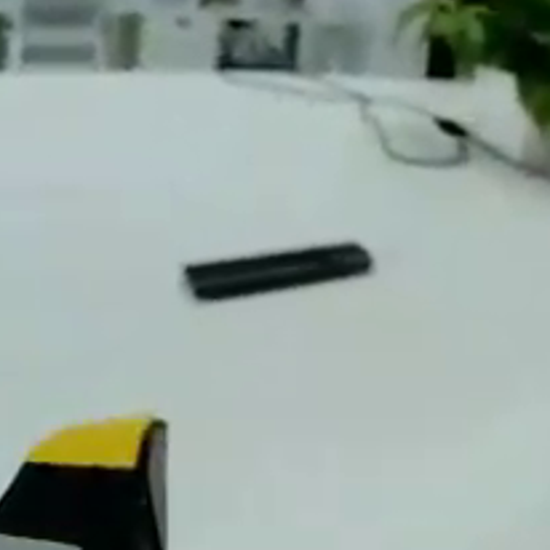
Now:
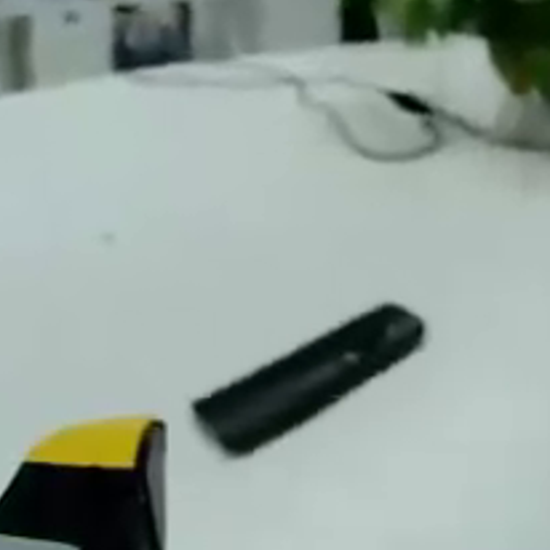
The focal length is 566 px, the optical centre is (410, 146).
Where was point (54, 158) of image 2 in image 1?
[140, 119]
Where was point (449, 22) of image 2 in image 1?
[482, 56]
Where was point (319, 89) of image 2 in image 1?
[377, 107]
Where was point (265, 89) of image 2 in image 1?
[335, 102]
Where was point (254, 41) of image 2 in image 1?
[354, 69]
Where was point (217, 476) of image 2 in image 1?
[183, 310]
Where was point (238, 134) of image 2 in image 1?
[296, 128]
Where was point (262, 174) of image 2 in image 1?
[303, 156]
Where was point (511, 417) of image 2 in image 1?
[409, 330]
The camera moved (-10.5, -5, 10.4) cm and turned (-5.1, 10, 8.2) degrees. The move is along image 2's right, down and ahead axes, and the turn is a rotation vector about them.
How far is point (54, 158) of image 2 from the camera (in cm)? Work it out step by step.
In image 1: (140, 119)
Lens distortion: too large to triangulate
Estimated depth ≈ 54.9 cm
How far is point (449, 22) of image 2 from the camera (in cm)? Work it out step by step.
In image 1: (482, 56)
Lens distortion: small
Corrected for the turn = (482, 56) rotated by (5.1, -10, -8.2) degrees = (366, 2)
Disparity in x = 366 - 449 = -83 px
Pixels from centre = 366 - 410 = -44 px
Depth = (focal length × move right - pixels from centre × move ahead) / disparity = (566 × (-10.5) - (-44) × 10.4) / (-83) = (-5943 - (-457.6)) / (-83) = -5485.4 / (-83) = 66.1 cm
